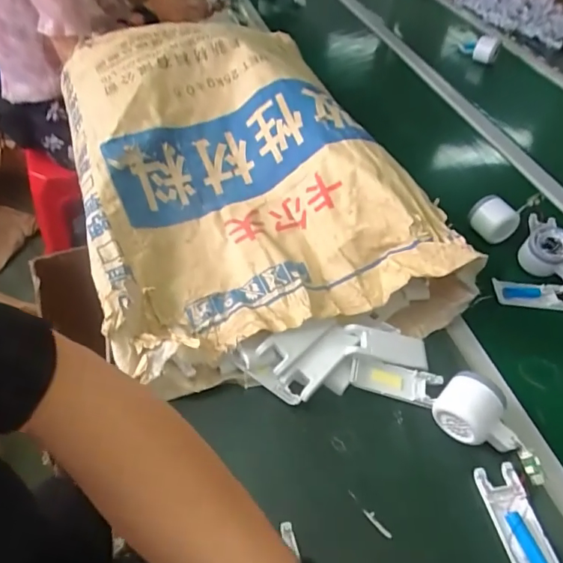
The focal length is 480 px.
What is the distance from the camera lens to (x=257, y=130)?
2.344 ft

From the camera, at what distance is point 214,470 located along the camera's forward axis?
0.293 m

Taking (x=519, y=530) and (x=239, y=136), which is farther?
(x=239, y=136)

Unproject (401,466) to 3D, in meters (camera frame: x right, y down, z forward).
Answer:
(0.123, 0.189, 0.488)

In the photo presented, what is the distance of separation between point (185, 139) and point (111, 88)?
168 millimetres

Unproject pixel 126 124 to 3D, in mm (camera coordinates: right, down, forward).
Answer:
(-235, -239, 724)

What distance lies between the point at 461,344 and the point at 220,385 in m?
0.315

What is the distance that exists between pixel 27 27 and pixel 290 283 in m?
0.963

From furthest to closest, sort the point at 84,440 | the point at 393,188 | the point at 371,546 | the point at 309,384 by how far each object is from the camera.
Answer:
the point at 393,188 > the point at 309,384 > the point at 371,546 > the point at 84,440

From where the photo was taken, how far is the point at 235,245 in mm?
634

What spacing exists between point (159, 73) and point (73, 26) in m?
0.467

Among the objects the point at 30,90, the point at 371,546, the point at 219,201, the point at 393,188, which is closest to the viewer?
the point at 371,546

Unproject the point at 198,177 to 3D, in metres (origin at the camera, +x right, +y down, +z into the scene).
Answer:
(-0.125, -0.155, 0.712)

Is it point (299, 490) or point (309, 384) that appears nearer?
point (299, 490)

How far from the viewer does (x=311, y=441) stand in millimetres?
498

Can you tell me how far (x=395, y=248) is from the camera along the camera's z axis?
0.583 m

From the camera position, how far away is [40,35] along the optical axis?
1.118 meters

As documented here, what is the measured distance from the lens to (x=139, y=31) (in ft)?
2.829

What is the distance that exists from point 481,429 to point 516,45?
4.932 ft

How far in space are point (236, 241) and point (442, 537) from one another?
0.407 metres

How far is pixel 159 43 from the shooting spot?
0.818 meters

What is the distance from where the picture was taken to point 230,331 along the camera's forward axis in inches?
21.36

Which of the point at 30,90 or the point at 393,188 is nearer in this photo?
the point at 393,188
